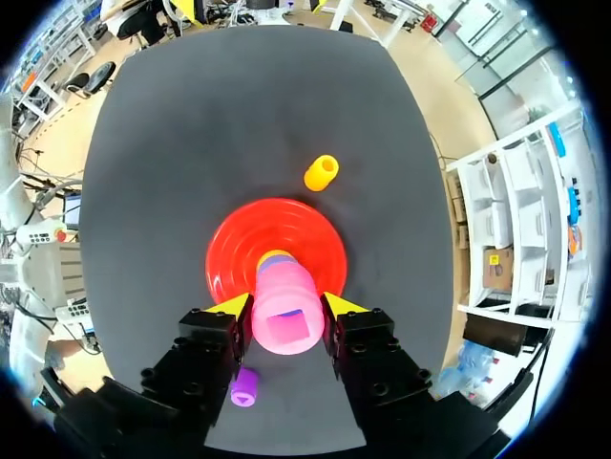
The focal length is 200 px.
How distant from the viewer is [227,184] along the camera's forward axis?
0.817ft

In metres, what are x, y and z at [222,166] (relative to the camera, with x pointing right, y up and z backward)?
(-0.094, 0.075, -0.250)

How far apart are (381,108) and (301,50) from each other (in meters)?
0.198

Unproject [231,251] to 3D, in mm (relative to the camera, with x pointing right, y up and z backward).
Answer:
(-70, -31, -218)

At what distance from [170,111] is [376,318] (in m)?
0.366

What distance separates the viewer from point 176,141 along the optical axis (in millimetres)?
243

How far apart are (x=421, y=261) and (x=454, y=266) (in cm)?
132.9

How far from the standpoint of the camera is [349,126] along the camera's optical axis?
283 millimetres

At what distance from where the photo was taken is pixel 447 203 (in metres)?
0.304

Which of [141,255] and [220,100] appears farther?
[220,100]

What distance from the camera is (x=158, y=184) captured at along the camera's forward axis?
9.23 inches

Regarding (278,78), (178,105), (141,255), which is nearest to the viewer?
(141,255)

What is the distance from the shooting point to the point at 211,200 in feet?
0.801

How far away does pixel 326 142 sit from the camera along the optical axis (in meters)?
0.275

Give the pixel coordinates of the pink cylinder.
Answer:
(284, 324)

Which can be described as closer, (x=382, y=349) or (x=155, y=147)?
(x=382, y=349)

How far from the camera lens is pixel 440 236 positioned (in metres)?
0.291

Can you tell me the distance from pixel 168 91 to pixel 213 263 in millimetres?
308
